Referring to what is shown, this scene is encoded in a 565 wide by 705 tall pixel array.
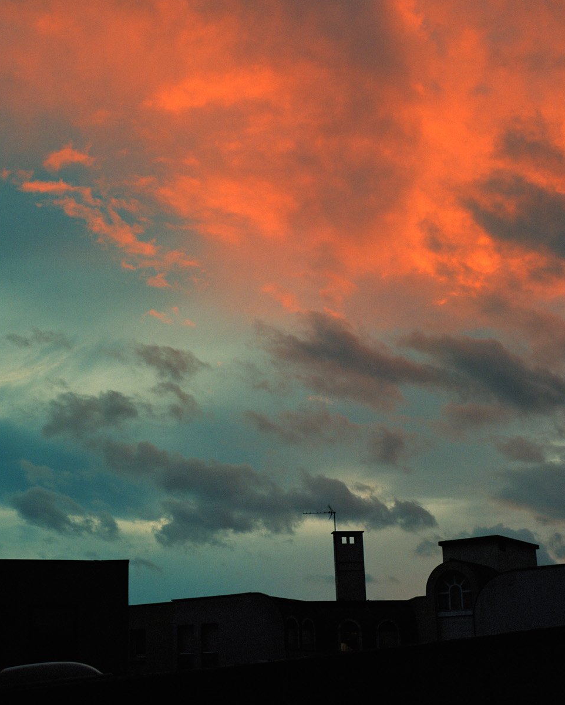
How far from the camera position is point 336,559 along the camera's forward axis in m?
67.3

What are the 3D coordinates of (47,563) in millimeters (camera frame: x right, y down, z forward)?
(-9289, 8363, 38538)

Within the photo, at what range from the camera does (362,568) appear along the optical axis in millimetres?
67325

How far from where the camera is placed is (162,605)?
6180 centimetres

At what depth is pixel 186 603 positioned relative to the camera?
6077 centimetres

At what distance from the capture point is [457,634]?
170 ft

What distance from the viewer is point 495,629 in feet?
159

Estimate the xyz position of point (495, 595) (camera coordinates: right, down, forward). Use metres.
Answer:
(10.29, 11.73, 48.57)

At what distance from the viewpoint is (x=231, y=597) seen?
59.8 metres

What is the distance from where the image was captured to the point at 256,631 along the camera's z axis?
58551 millimetres

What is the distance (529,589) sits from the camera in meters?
47.5
